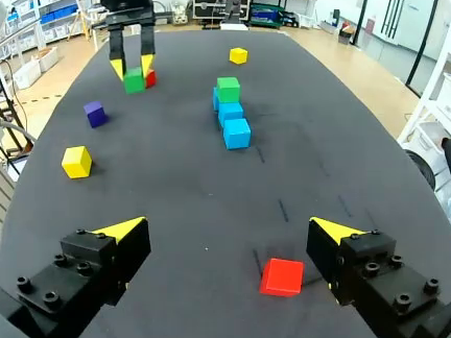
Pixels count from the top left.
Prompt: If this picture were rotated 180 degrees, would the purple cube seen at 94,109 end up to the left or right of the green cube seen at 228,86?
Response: right

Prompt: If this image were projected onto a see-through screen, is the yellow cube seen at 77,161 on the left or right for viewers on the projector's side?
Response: left

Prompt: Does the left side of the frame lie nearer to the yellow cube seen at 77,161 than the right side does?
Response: yes

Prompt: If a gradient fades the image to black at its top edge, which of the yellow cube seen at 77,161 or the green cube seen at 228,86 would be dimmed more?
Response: the green cube

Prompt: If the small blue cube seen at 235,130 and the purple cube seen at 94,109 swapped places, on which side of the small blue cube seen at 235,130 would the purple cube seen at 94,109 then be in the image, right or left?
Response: right

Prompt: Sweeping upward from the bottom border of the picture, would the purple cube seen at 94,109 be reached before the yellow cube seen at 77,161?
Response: no

